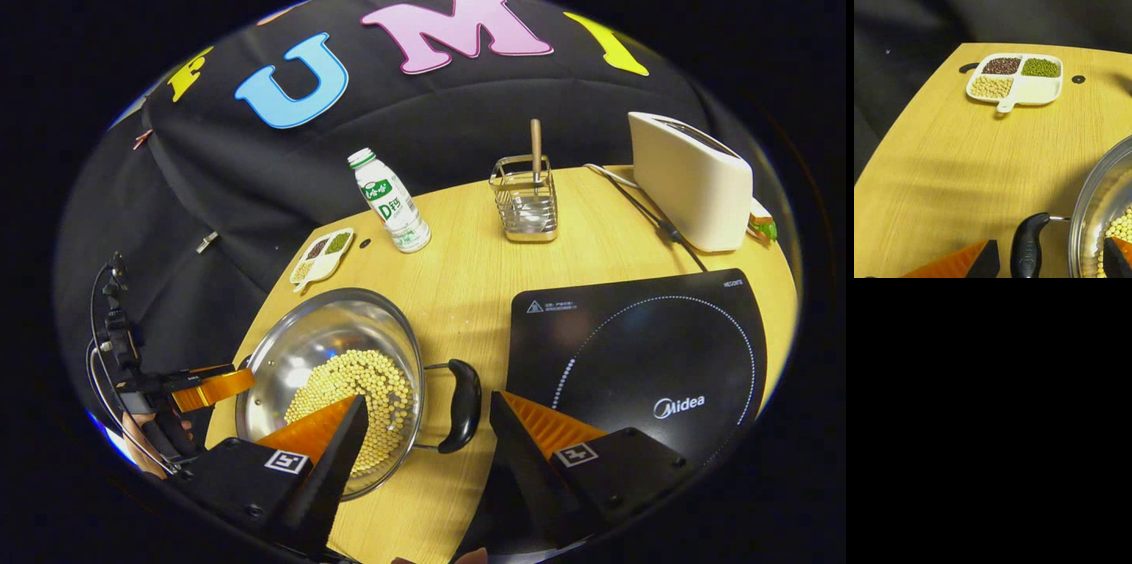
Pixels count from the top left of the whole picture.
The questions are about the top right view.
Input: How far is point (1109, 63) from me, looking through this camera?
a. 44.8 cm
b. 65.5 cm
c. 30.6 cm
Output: a
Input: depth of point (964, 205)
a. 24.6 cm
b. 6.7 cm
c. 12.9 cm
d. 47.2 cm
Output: a
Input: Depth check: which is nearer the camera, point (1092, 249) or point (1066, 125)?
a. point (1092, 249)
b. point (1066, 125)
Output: a
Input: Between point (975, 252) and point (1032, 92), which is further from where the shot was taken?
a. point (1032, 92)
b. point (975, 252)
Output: a
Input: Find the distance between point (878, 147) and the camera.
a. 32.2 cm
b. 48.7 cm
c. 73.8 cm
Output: a
